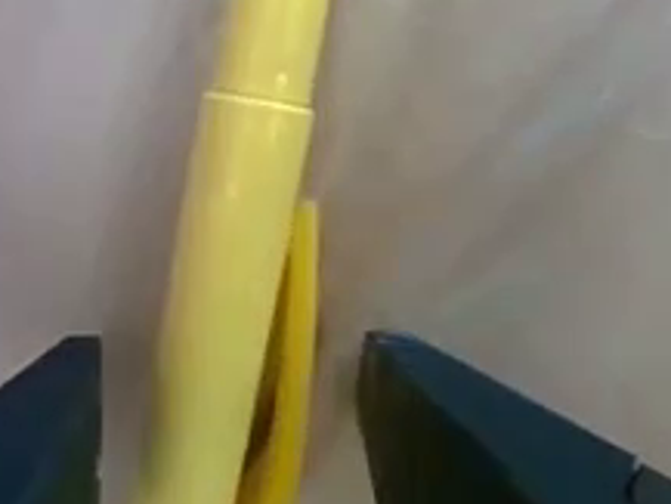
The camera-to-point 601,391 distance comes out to eleven centimetres.
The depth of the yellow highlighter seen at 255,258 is ten centimetres.
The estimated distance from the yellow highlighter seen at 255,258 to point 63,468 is three centimetres.
